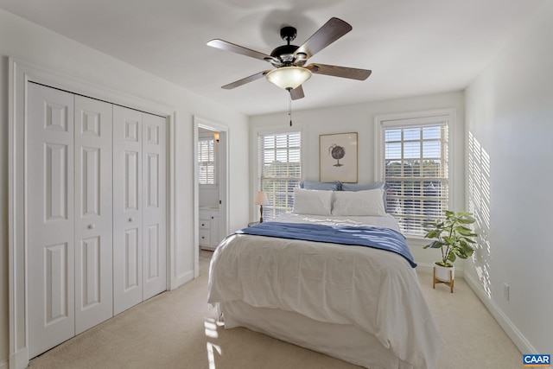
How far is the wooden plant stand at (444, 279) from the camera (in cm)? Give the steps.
Edges: (452, 266), (452, 293)
Real size ≈ 32.4 cm
Size in pixels = 293 − 266 = 27 px
Focal length ≈ 260 px
Distance = focal length × real size / size in pixels = 260 × 32.4 / 27 = 312.0 cm
